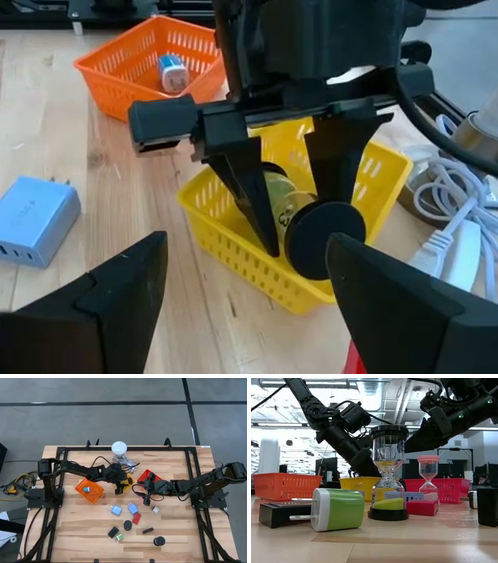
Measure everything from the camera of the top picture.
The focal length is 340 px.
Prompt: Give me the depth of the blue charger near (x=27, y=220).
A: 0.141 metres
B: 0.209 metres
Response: B

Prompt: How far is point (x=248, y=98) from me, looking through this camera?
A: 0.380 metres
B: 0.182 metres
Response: B

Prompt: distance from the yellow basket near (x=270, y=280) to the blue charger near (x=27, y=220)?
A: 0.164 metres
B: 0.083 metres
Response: A

